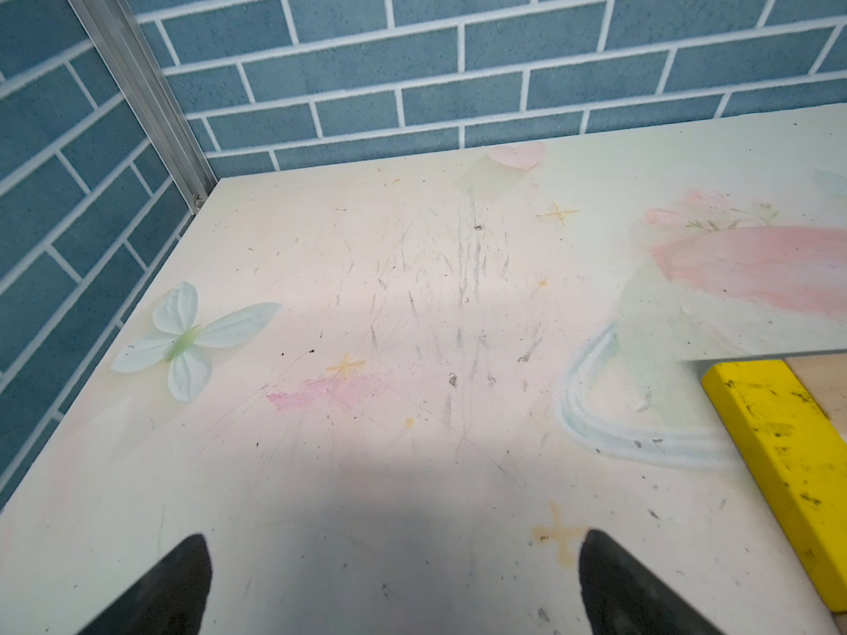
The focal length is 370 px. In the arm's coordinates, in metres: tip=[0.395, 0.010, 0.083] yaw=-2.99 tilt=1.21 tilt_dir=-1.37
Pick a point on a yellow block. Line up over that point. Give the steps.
Yellow block: at (816, 519)
Where the gripper would land: (418, 595)
Offset right in the image ≈ 0.148 m
Offset up in the image ≈ 0.016 m
Image right, in the arm's axes = (cos(yaw), sin(yaw)) = (cos(-2.99), sin(-2.99)) = (-0.989, -0.151)
Image up, in the arm's axes = (-sin(yaw), cos(yaw)) = (0.151, -0.989)
Move = offset right × image right + offset up × image up = 0.148 × (-0.989, -0.151) + 0.016 × (0.151, -0.989) = (-0.144, -0.038) m
Target = tip + move = (0.395, 0.010) + (-0.144, -0.038) = (0.251, -0.028) m
Length of the move = √((-0.144)² + (-0.038)²) = 0.149 m
Lined up before moving (within 0.02 m)? 0.149 ≥ 0.02, so no
